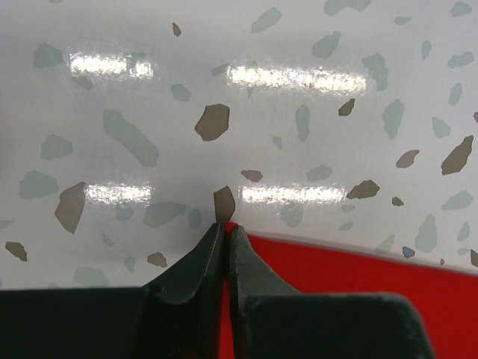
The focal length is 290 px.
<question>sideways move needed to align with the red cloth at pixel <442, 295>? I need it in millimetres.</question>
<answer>right by 145mm</answer>
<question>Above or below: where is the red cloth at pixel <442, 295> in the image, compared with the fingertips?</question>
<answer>below</answer>
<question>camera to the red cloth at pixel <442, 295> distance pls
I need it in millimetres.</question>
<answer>about 198mm</answer>
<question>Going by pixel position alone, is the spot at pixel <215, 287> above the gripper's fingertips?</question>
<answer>no</answer>
